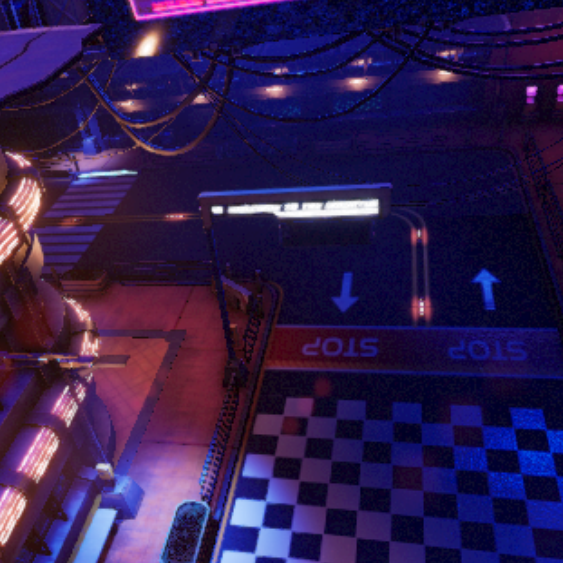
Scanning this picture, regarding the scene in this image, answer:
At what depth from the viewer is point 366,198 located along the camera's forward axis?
54.7 feet

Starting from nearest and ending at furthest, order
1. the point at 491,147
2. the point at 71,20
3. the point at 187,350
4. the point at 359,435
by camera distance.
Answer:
the point at 71,20, the point at 359,435, the point at 187,350, the point at 491,147

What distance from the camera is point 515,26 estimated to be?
119ft

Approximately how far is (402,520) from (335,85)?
95.9 feet

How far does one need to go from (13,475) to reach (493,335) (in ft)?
57.2

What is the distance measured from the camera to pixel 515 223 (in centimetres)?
2901

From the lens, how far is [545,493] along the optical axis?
54.0 ft

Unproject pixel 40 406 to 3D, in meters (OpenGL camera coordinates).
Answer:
(-6.24, -3.23, -14.05)

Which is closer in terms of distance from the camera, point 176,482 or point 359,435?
point 176,482

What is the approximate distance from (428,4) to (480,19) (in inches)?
880

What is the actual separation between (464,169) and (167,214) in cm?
1632

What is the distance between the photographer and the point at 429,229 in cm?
2940

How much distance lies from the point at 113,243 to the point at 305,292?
467 inches

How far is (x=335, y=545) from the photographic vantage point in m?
15.4

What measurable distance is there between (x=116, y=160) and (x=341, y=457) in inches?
1176

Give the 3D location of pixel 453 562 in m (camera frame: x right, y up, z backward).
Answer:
(4.55, -7.47, -14.78)

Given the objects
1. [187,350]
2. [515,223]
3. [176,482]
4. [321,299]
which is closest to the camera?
[176,482]

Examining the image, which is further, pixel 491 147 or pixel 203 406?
pixel 491 147

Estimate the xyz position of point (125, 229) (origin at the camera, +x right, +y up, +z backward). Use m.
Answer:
(-8.83, 2.70, -32.81)

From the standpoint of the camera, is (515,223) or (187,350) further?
(515,223)

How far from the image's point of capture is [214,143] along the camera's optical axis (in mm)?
38236

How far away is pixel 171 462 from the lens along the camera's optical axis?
711 inches

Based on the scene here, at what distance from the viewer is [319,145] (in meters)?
37.2
